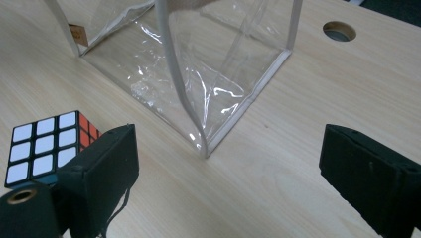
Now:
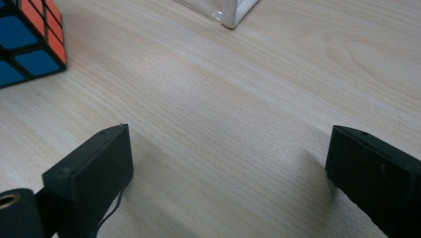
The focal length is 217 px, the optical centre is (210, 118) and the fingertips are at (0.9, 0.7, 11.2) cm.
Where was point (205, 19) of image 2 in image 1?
[191, 147]
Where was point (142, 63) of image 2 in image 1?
[150, 181]
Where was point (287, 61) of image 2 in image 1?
[235, 186]
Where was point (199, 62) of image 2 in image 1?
[182, 183]
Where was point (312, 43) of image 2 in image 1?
[254, 171]
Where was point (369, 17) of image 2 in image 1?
[296, 151]
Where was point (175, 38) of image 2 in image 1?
[171, 162]
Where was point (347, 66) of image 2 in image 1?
[271, 192]
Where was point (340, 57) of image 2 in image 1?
[268, 184]
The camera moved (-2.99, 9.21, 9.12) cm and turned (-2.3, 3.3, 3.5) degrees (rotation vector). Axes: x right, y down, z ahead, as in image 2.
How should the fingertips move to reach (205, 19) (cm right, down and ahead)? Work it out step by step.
Same point in image 1: (191, 147)
Lens distortion: small
Corrected for the turn = (191, 147) rotated by (2.3, -3.3, -3.5) degrees = (180, 140)
Shift in y = 140 − 19 = 121 px
Pixels from centre = 140 − 118 = 22 px
Depth = (focal length × move down − pixels from centre × move ahead) ÷ shift = (217 × 9.21 − 22 × 9.12) ÷ 121 = (1998.57 − 200.64) ÷ 121 = 1797.93 ÷ 121 = 14.9 cm
Right of the camera = (x − centre x) × depth ÷ focal length = (205 − 210) × 14.9 ÷ 217 = -0.3 cm
Down from the camera = (y − centre y) × depth ÷ focal length = (19 − 118) × 14.9 ÷ 217 = -6.8 cm
Offset = (right, down, depth) − fingertips = (-0.3, -6.8, 14.9) − (0.9, 0.7, 11.2) = (-1.2, -7.5, 3.7) cm
Between the fingers? no
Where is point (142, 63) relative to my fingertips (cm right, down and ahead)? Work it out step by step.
Same point in image 1: (150, 181)
Lens distortion: small
Corrected for the turn = (150, 181) rotated by (2.3, -3.3, -3.5) degrees = (141, 177)
Shift in y = 177 − 63 = 114 px
Pixels from centre = 177 − 118 = 59 px
Depth = (focal length × move down − pixels from centre × move ahead) ÷ shift = (217 × 9.21 − 59 × 9.12) ÷ 114 = (1998.57 − 538.08) ÷ 114 = 1460.49 ÷ 114 = 12.8 cm
Right of the camera = (x − centre x) × depth ÷ focal length = (142 − 210) × 12.8 ÷ 217 = -4.0 cm
Down from the camera = (y − centre y) × depth ÷ focal length = (63 − 118) × 12.8 ÷ 217 = -3.2 cm
Offset = (right, down, depth) − fingertips = (-4.0, -3.2, 12.8) − (0.9, 0.7, 11.2) = (-4.9, -3.9, 1.6) cm
Between the fingers? no
